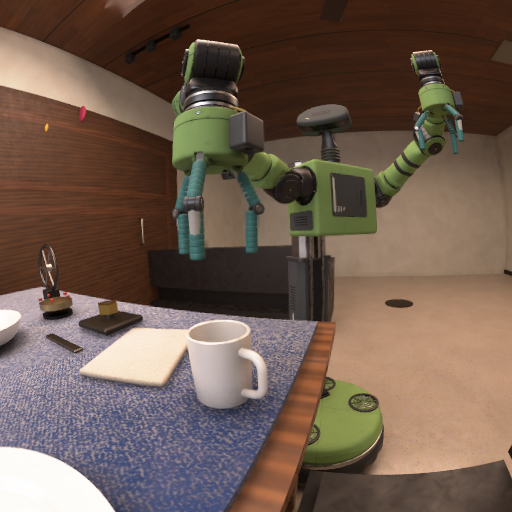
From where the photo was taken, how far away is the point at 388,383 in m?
1.379

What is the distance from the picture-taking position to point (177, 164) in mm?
255

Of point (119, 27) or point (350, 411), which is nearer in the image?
point (350, 411)

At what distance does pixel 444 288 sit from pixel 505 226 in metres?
2.559

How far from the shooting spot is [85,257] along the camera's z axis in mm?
2027

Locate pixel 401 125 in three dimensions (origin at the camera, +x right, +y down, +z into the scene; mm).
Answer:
(2841, -2549, 4095)

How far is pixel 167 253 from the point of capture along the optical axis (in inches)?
107.08

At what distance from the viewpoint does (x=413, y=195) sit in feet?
14.600

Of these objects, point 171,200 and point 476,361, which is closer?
point 476,361

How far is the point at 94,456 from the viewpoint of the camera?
174mm

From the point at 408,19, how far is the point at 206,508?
10.257 ft

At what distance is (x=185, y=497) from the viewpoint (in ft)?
0.481

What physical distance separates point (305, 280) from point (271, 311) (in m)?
1.505

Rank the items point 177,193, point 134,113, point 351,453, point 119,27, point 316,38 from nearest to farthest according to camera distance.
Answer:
1. point 351,453
2. point 119,27
3. point 316,38
4. point 134,113
5. point 177,193

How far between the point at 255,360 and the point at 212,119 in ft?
0.823

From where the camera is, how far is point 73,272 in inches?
74.71

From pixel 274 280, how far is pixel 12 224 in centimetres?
226.5

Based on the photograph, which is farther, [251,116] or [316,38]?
[316,38]

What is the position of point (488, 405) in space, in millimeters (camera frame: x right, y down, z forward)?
(1307, 840, 869)

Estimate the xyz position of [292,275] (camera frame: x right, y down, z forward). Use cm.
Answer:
(13.7, 7.3, 97.1)

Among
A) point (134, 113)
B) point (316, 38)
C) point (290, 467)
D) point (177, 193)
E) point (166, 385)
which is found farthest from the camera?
point (177, 193)

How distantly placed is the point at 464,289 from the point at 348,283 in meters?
2.078

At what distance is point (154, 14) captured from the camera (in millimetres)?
1462
